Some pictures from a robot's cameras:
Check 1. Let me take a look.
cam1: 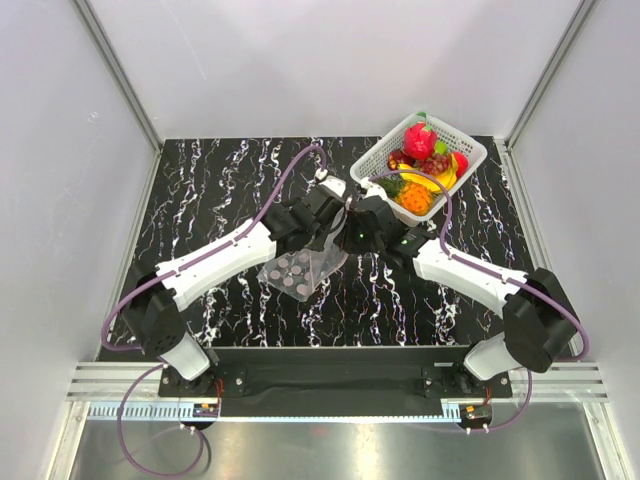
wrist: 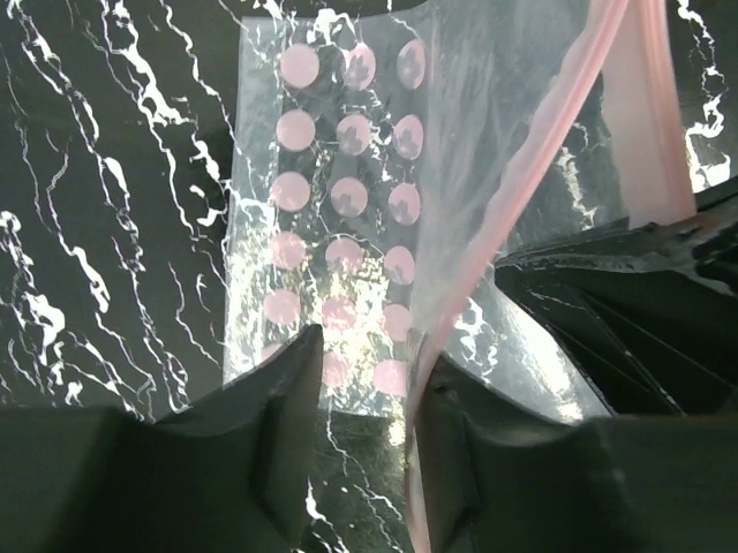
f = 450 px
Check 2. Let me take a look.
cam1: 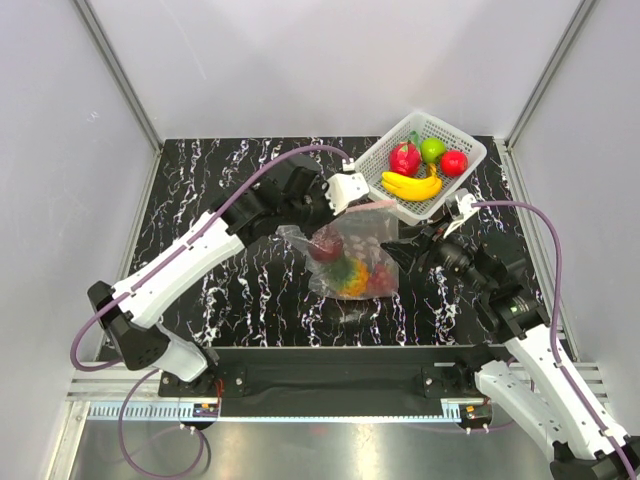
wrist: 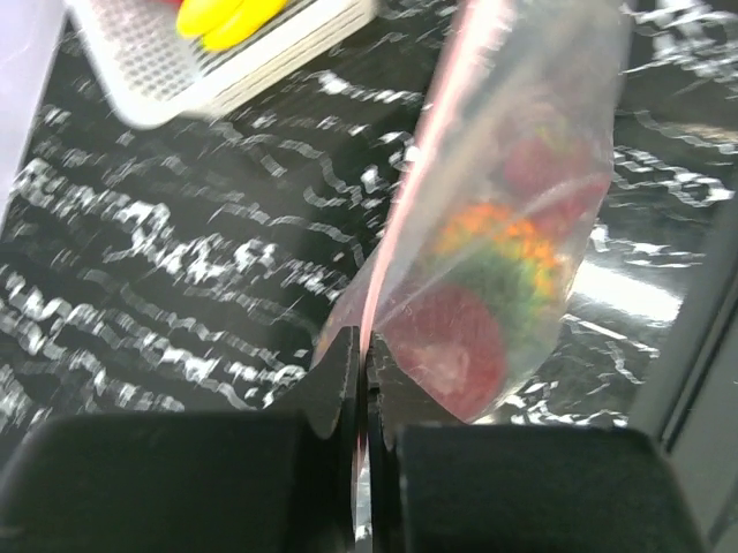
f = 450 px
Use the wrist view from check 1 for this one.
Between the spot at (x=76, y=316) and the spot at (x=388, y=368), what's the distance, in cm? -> 25
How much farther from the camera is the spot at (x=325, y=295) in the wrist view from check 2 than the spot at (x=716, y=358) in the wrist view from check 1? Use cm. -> 34
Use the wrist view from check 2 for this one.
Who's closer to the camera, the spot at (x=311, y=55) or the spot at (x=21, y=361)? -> spot at (x=311, y=55)
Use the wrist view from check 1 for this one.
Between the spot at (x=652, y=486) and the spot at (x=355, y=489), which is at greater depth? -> spot at (x=355, y=489)
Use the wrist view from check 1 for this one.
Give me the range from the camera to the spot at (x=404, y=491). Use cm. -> 33
